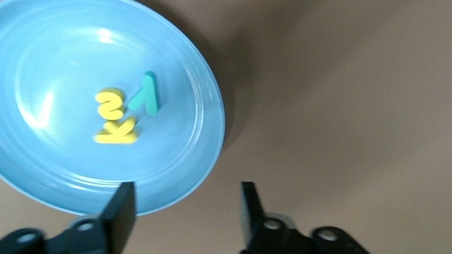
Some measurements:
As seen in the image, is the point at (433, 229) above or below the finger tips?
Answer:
below
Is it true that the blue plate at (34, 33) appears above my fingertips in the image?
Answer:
yes
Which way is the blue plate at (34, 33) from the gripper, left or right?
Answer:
left
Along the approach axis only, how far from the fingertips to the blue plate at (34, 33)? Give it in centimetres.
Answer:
~5.2cm
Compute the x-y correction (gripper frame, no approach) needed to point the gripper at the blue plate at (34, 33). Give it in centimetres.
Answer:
11.0cm left, 9.3cm up
